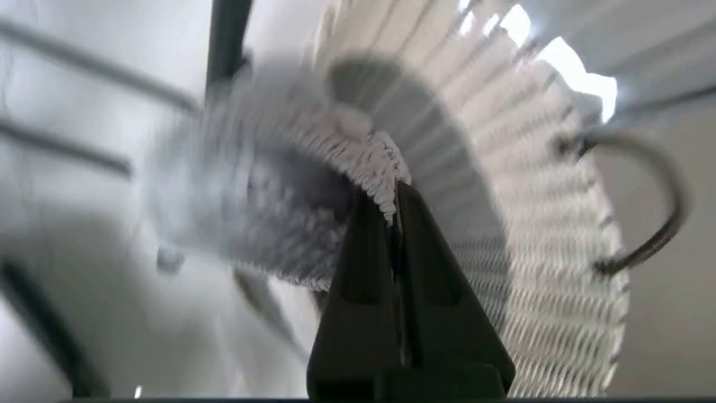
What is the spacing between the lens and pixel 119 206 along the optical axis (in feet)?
1.897

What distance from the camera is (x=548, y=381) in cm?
38.0

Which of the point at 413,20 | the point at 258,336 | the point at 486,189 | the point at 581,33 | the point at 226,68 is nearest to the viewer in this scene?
the point at 226,68

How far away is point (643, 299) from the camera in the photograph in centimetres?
78.5

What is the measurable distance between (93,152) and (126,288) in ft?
0.730

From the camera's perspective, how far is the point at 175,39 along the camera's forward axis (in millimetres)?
643

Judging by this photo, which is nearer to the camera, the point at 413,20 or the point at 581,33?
the point at 413,20

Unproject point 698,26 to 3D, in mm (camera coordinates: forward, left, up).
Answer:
(796, -767, 388)

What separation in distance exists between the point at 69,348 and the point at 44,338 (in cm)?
3.7

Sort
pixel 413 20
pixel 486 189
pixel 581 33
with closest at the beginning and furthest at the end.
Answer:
pixel 413 20, pixel 486 189, pixel 581 33

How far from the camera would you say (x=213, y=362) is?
60.7cm

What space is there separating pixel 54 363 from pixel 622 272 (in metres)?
0.748

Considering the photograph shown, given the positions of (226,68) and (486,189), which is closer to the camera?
(226,68)

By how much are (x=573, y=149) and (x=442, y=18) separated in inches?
7.70

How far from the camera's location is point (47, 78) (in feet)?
1.834

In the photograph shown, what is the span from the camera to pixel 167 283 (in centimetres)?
59.2

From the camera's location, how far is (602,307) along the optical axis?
36.4cm

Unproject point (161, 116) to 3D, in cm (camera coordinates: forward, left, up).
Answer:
(61.9, 33.3, 14.4)

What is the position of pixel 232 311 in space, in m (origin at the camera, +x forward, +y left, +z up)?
(0.628, 0.214, -0.194)

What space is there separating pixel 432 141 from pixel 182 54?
18.60 inches

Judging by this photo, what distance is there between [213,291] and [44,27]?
50.0 centimetres

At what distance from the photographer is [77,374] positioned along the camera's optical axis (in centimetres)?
53.4

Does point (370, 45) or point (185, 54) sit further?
point (185, 54)
